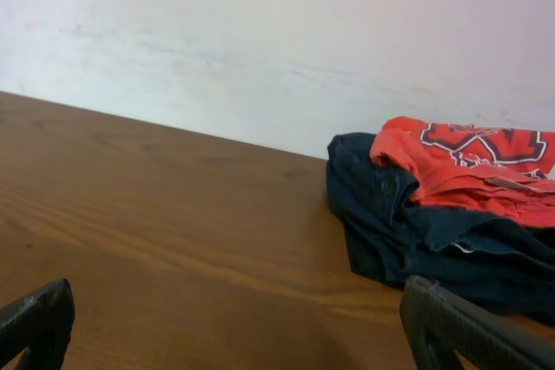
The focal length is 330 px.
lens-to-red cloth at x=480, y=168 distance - 0.35 m
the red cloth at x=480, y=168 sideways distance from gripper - 0.26 m right
